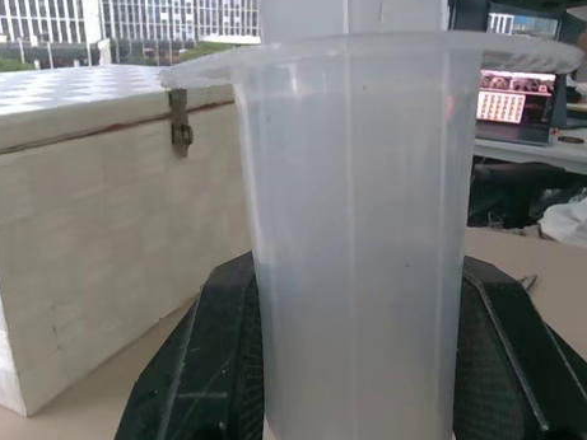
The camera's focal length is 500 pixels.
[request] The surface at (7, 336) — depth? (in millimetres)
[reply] 247
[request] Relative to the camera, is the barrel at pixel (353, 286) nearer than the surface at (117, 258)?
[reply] Yes.
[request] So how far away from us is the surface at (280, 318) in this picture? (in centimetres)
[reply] 8.0
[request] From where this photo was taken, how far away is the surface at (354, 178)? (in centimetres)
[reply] 7.0
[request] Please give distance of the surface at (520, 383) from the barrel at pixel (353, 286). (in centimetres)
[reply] 2.5
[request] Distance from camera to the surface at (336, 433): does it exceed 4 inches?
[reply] No.
